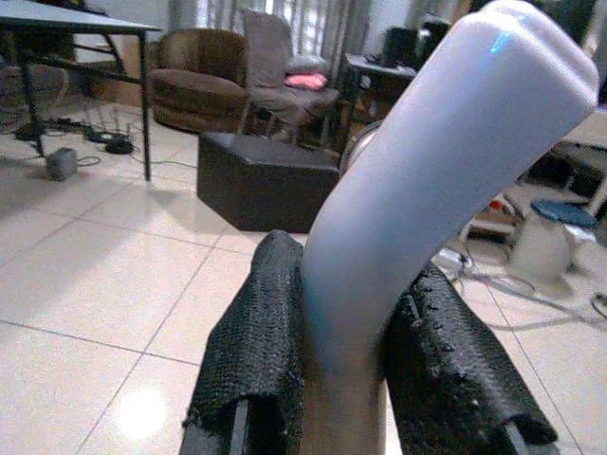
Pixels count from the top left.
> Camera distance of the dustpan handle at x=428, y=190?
63 mm
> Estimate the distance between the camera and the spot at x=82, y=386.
804 mm
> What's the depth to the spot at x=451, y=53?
63 mm
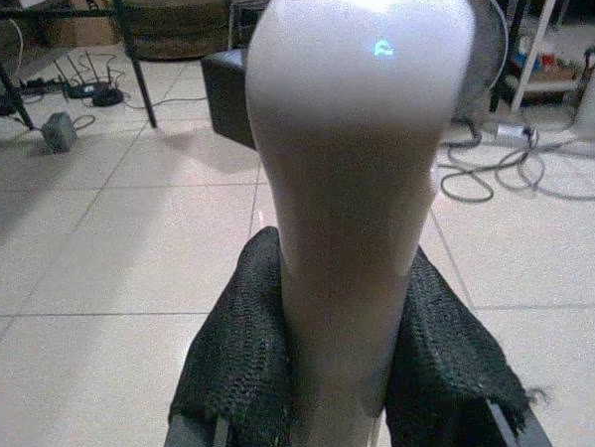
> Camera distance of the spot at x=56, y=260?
1022 mm
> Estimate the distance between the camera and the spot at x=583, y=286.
900 mm
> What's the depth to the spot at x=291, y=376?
68 mm
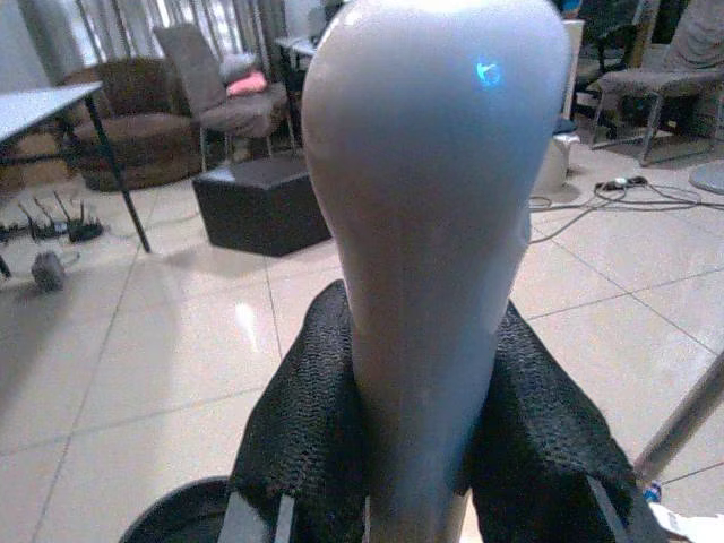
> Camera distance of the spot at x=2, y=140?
941 mm
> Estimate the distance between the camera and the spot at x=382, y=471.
68 mm
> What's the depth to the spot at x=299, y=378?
61 mm
